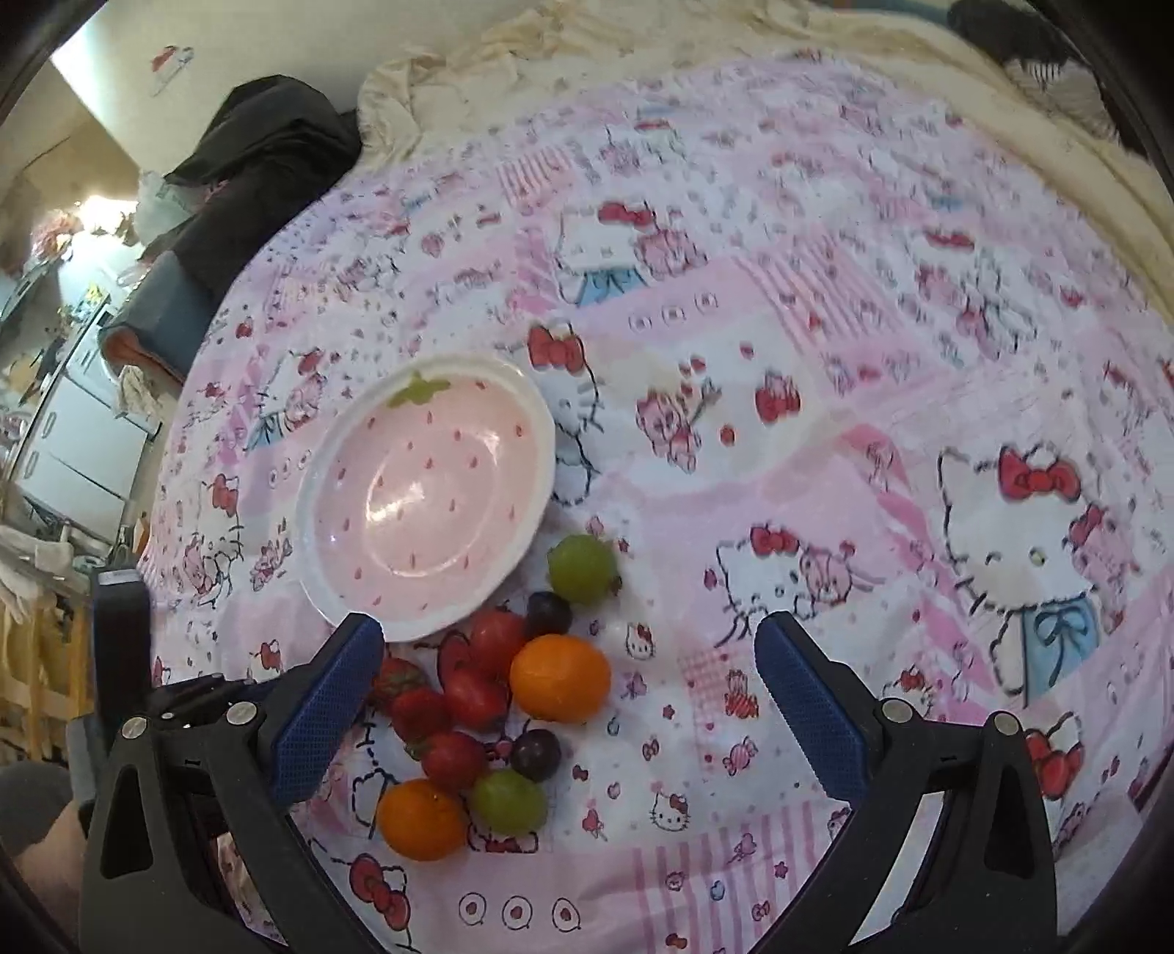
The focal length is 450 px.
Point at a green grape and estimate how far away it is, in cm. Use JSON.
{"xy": [580, 567], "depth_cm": 20.6}
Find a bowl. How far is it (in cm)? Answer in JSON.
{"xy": [539, 448], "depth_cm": 25.6}
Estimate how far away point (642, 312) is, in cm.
27.4
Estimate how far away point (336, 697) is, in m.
0.083
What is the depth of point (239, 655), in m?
0.257
